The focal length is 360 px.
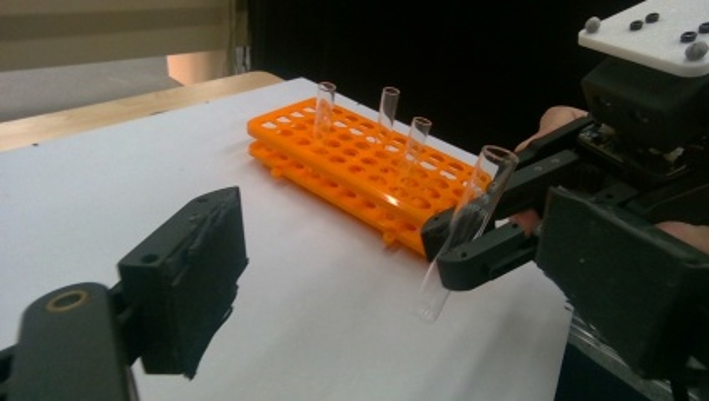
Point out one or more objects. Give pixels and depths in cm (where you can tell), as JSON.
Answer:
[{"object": "clear glass test tube", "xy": [472, 208]}, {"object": "orange tube rack", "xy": [351, 157], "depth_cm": 35.3}]

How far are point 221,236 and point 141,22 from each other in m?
1.727

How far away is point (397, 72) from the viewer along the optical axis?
1.195 meters

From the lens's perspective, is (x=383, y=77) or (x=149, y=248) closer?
(x=149, y=248)

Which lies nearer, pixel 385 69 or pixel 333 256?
pixel 333 256

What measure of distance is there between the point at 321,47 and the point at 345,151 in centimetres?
114.6

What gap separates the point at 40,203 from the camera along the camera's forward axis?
30.1 cm

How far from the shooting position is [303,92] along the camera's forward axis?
0.581 metres

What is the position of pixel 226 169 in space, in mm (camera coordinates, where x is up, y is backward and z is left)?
(33, -385, 135)

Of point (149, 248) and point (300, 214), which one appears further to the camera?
point (300, 214)

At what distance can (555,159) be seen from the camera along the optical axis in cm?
18.4

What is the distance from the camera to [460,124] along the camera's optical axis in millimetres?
1103

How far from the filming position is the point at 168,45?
5.111 feet

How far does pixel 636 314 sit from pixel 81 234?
1.125 ft

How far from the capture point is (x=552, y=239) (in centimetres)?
9.2

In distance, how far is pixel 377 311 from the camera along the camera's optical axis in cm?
27.6

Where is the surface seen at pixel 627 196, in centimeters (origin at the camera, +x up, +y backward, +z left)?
(0.2, -15.4, -11.7)

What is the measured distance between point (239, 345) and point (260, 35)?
4.547ft
